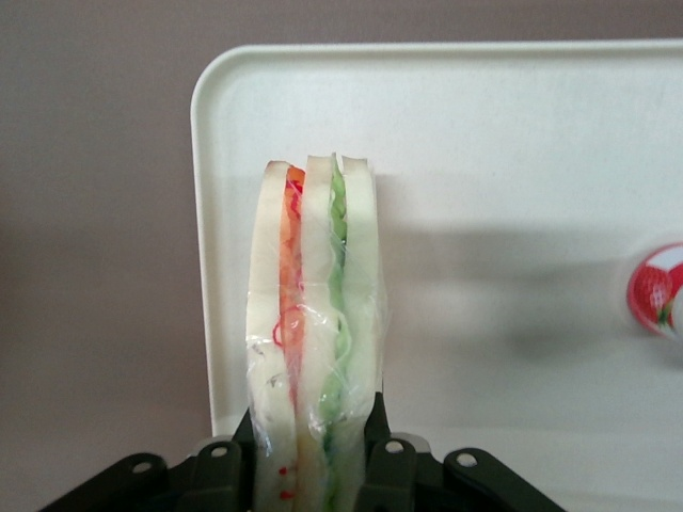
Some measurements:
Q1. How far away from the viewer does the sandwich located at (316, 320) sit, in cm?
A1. 15.1 cm

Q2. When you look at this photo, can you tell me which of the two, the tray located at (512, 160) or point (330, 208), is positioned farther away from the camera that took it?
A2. the tray located at (512, 160)

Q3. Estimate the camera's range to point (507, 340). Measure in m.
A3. 0.232 m

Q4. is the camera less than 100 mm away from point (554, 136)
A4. no

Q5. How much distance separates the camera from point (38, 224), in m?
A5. 0.254 m

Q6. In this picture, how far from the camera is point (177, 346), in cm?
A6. 26.3 cm

